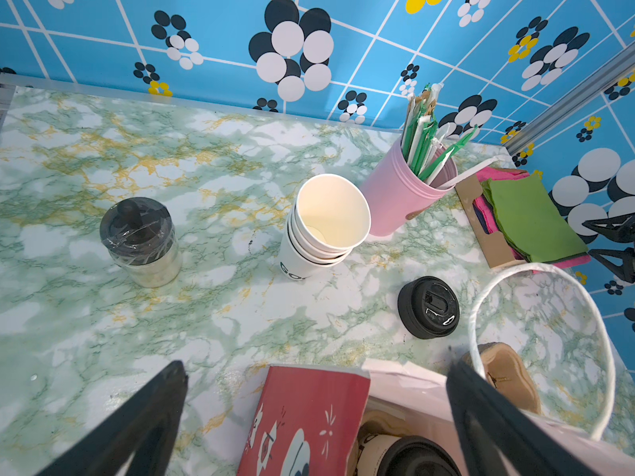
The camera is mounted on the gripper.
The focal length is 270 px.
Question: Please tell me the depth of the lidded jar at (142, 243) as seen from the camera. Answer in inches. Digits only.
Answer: 10.3

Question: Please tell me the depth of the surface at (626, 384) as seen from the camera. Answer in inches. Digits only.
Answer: 22.8

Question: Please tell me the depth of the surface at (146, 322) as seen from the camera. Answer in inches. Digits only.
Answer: 13.1

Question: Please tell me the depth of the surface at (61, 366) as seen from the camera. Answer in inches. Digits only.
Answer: 11.6

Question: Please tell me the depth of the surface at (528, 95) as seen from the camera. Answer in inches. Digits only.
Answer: 26.2

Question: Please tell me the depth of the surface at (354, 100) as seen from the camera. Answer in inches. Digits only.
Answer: 22.6

